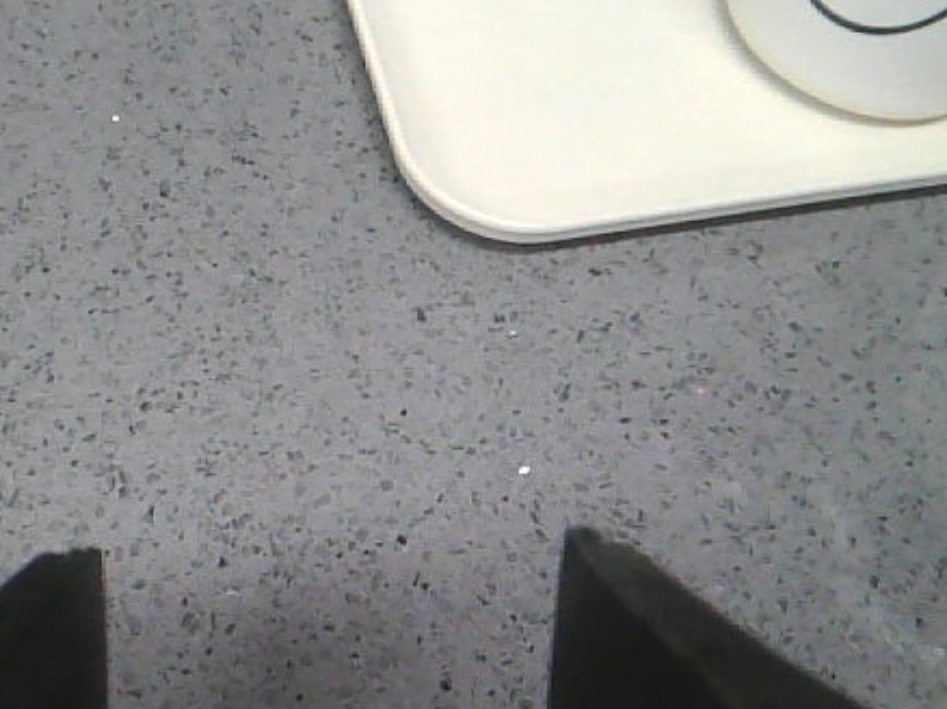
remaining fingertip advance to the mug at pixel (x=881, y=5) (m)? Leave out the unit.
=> 0.185
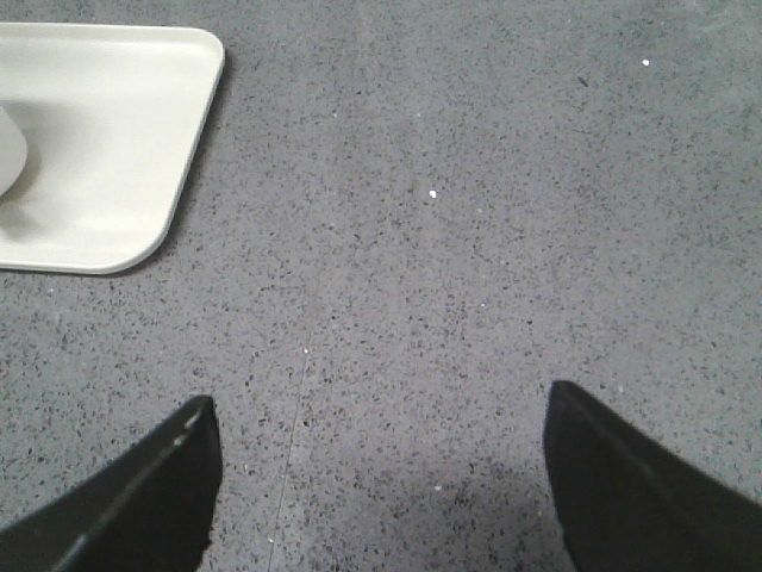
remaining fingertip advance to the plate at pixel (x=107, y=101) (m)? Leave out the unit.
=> 0.347
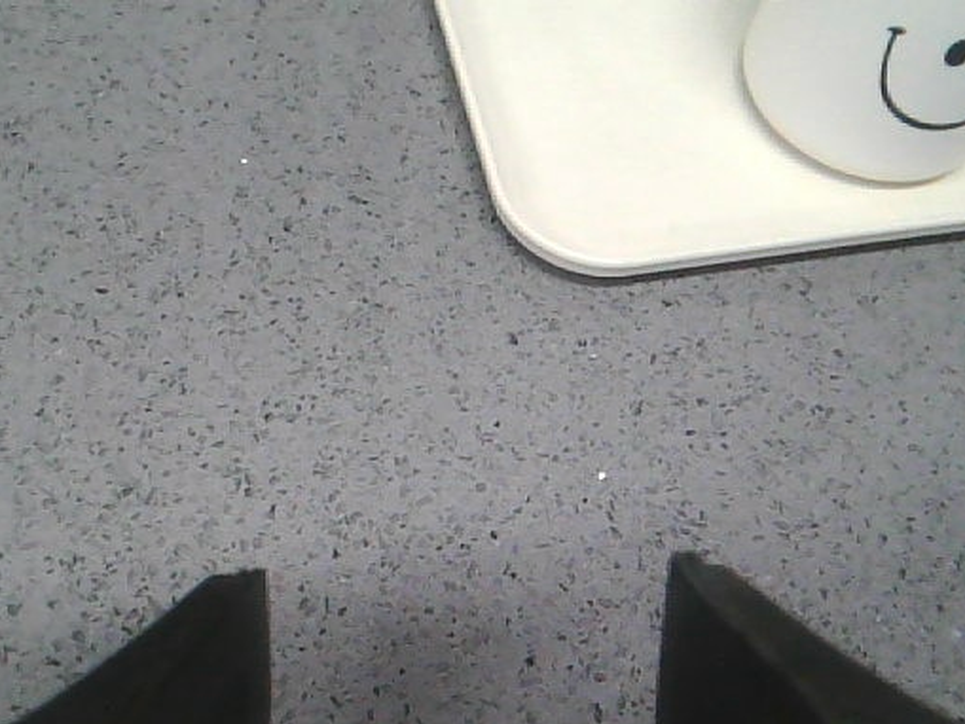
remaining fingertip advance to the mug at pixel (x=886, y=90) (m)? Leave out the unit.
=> 0.196
